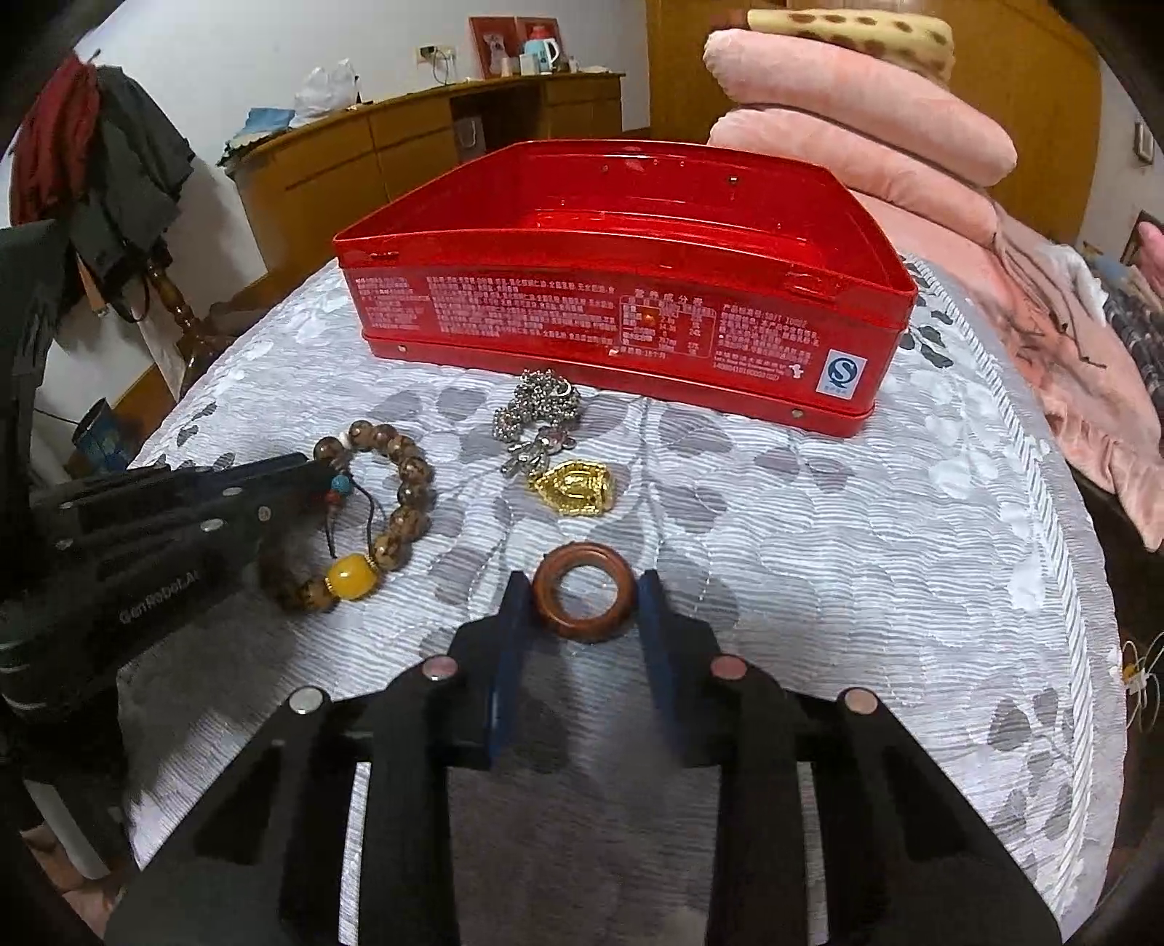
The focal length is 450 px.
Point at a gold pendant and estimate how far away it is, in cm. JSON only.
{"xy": [580, 487], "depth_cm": 14.1}
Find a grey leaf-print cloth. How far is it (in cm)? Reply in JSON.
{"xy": [923, 559], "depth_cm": 12.1}
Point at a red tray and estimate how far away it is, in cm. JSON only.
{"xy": [713, 277], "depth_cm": 12.8}
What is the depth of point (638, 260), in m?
0.132
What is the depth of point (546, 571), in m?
0.124
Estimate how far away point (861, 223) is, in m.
0.170
